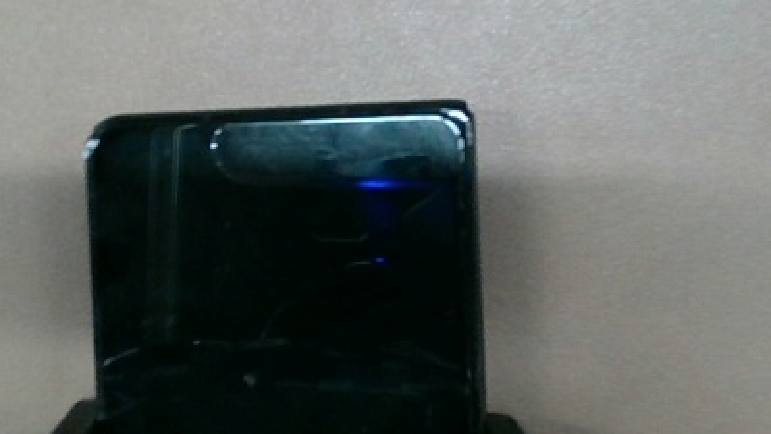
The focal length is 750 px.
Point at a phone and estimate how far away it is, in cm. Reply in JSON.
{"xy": [286, 280], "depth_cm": 13.0}
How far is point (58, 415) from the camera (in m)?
0.147
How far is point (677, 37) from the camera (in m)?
0.137
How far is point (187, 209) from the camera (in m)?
0.131
